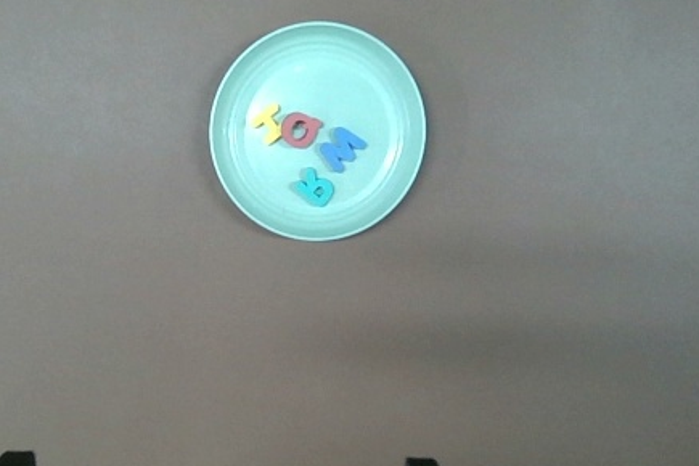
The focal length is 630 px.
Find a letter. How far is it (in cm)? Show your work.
Location: (336, 153)
Opposite edges: (326, 164), (352, 134)
Span in the image = sqrt((352 - 326)**2 + (164 - 134)**2) = 40 px
Physical span ~ 3.8 cm
Depth = focal length * physical span / span in the image = 630 * 3.8 / 40 = 59.9 cm
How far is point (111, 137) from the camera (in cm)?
60.9
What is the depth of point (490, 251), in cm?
61.1
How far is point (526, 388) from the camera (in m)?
0.631
